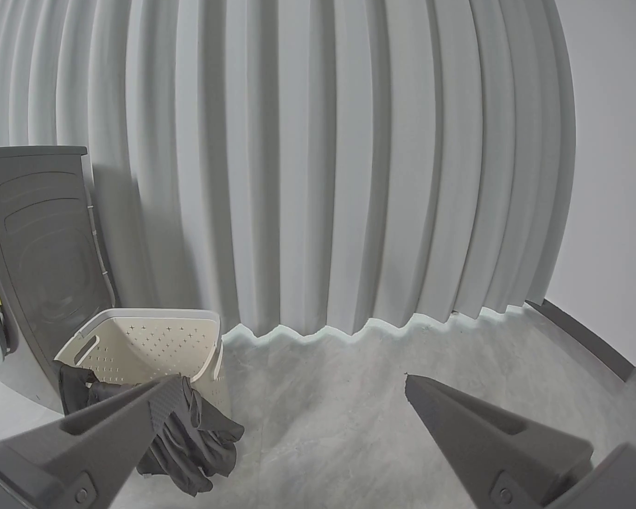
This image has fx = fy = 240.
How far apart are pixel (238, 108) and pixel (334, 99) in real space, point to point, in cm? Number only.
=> 34.3
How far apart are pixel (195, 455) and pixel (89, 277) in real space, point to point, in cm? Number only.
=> 68.2
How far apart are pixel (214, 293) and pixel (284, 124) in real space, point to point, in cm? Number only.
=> 70.4
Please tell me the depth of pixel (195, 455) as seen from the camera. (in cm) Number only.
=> 35.4
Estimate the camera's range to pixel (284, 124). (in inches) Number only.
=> 31.3
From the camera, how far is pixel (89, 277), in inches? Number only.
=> 23.8
